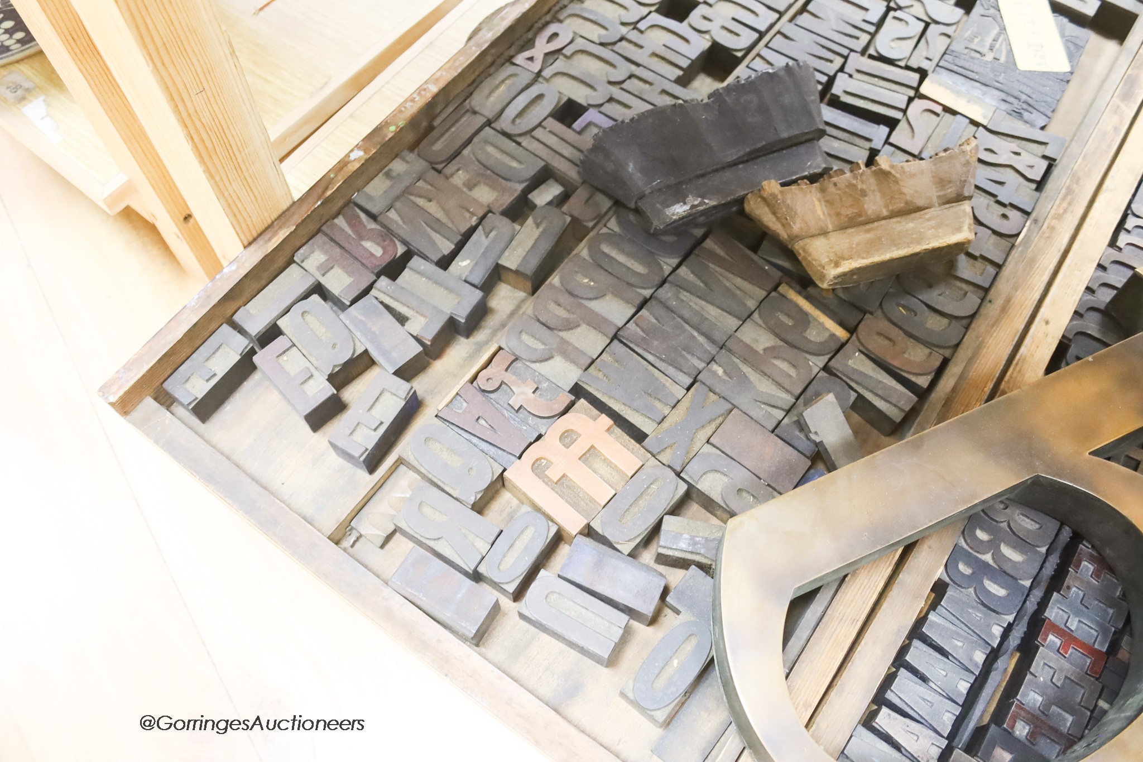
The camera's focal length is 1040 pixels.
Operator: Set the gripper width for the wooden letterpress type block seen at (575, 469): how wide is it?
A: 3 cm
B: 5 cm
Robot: B
